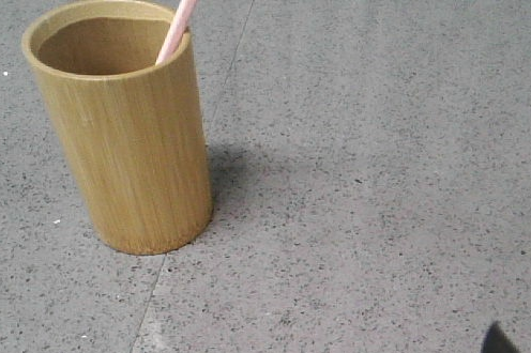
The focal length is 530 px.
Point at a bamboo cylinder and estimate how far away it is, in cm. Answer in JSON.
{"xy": [124, 112], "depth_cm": 26.4}
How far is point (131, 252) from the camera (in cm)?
34.5
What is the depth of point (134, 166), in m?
0.289
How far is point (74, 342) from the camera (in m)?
0.304
